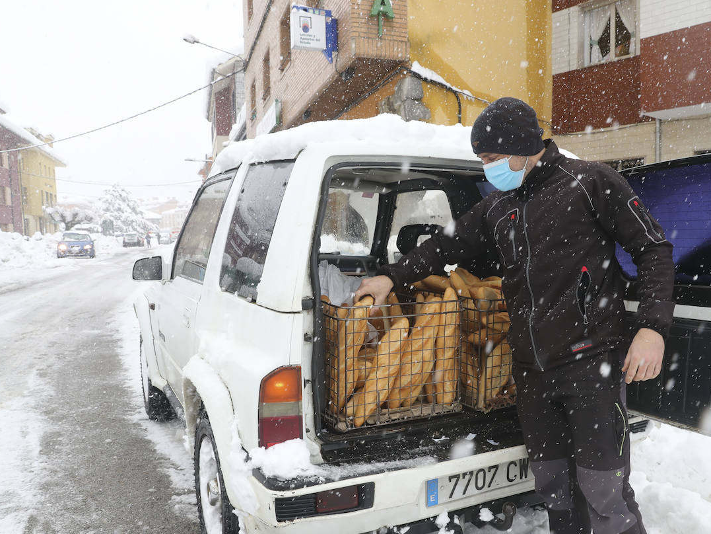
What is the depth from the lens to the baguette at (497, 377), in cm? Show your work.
Opposite edges: (504, 340), (487, 403)
Real size across the view ≈ 30.7 cm
Size in pixels = √((504 - 487)² + (403 - 340)²) = 65 px
Focal length ≈ 570 px
Distance = focal length × real size / size in pixels = 570 × 30.7 / 65 = 269.2 cm
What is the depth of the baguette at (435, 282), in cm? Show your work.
Opposite edges: (421, 282), (450, 285)
Real size across the view ≈ 15.9 cm
Size in pixels = √((450 - 421)² + (285 - 282)²) = 29 px
Distance = focal length × real size / size in pixels = 570 × 15.9 / 29 = 312.5 cm
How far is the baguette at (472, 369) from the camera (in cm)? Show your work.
Opposite edges: (471, 344), (470, 406)
Real size across the view ≈ 29.8 cm
Size in pixels = √((471 - 470)² + (406 - 344)²) = 62 px
Distance = focal length × real size / size in pixels = 570 × 29.8 / 62 = 274.0 cm
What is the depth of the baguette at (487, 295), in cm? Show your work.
Opposite edges: (471, 295), (500, 292)
Real size across the view ≈ 14.1 cm
Size in pixels = √((500 - 471)² + (295 - 292)²) = 29 px
Distance = focal length × real size / size in pixels = 570 × 14.1 / 29 = 277.1 cm
